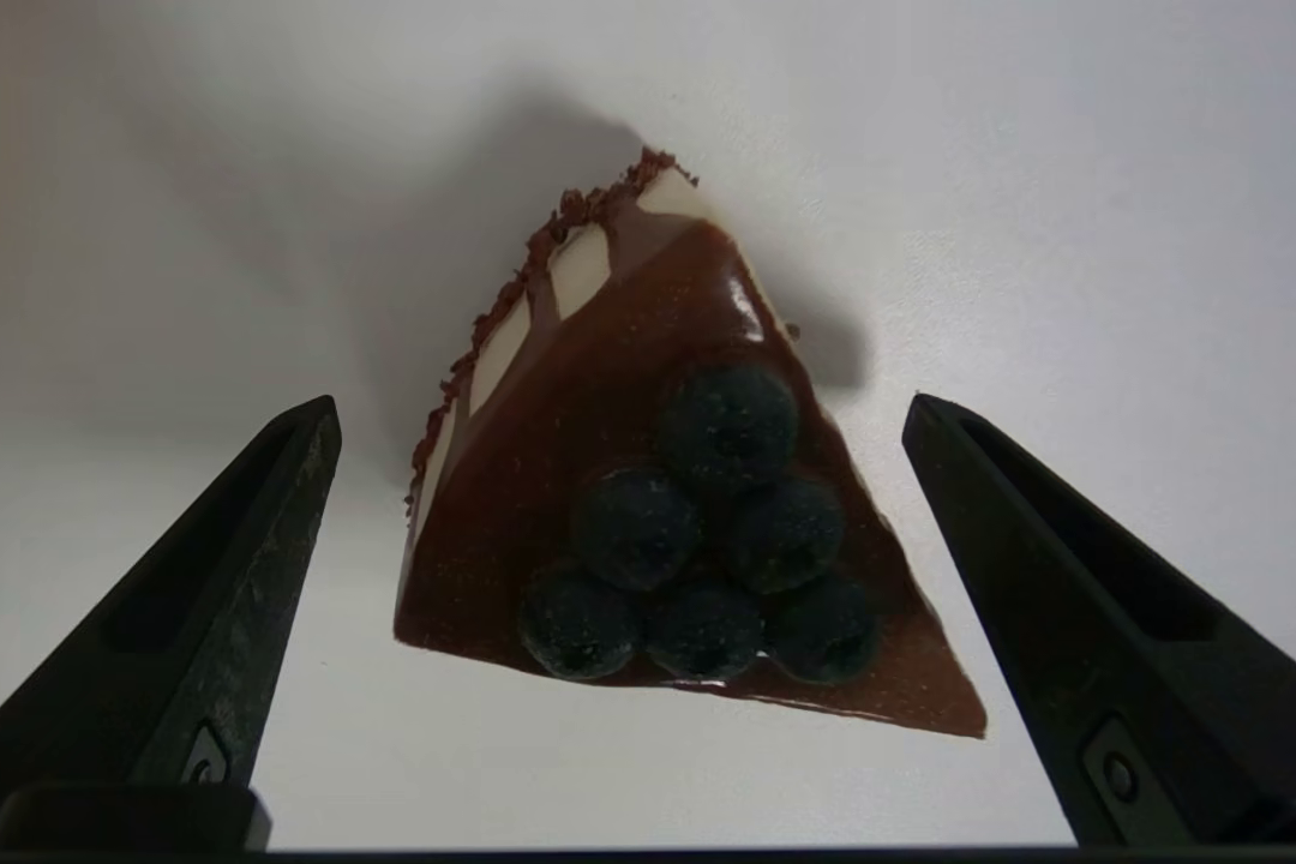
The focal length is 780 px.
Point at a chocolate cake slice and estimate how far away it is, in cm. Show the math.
Pixel: (657, 547)
Opposite edges: (685, 689), (745, 262)
Apparent size = √((745 − 685)² + (689 − 262)²) = 431 px
Real size ≈ 5.5 cm
Depth = focal length × real size ÷ apparent size = 780 × 5.5 ÷ 431 = 10.0 cm
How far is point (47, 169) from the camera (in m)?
0.123
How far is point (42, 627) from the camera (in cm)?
15.6
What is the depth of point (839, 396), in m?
0.141
